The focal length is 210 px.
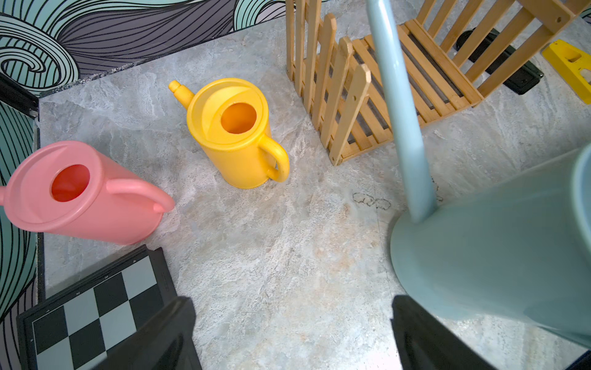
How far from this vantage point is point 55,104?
39.1 cm

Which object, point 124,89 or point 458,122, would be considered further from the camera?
point 124,89

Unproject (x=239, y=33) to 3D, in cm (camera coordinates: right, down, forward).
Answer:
(-11.3, -31.4, 44.9)

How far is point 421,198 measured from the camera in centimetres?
22.1

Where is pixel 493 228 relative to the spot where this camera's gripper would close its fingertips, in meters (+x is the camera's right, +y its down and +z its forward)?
(0.152, -0.022, 0.060)

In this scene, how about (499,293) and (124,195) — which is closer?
(499,293)

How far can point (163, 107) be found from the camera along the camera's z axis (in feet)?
1.265

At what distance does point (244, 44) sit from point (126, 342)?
1.627ft

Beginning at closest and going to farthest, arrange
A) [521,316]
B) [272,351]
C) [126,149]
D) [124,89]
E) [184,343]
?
[184,343], [521,316], [272,351], [126,149], [124,89]

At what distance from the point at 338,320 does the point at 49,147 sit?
38.4cm

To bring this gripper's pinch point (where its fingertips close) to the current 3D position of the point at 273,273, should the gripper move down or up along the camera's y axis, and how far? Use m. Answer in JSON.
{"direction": "down", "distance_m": 0.061}

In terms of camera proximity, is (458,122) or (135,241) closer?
(135,241)

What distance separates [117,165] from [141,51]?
327mm

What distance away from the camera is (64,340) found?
0.235m

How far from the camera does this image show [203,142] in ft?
0.744

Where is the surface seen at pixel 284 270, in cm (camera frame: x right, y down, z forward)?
(-1.0, 10.9, 29.2)

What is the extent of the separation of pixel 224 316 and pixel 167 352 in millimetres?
225

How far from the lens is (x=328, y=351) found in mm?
261

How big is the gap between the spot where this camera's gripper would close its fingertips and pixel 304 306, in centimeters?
20.8

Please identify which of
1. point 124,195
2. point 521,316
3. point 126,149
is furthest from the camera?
point 126,149

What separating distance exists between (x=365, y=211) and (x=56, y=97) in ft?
1.976

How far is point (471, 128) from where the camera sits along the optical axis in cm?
36.4

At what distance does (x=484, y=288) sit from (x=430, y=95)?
316mm

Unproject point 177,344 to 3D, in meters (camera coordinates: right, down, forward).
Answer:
(-0.046, 0.059, 0.083)

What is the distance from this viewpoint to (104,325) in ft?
0.786

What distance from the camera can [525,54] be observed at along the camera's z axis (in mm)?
294

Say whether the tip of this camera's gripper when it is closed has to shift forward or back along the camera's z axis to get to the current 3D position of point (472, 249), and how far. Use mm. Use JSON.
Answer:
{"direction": "forward", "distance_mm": 75}
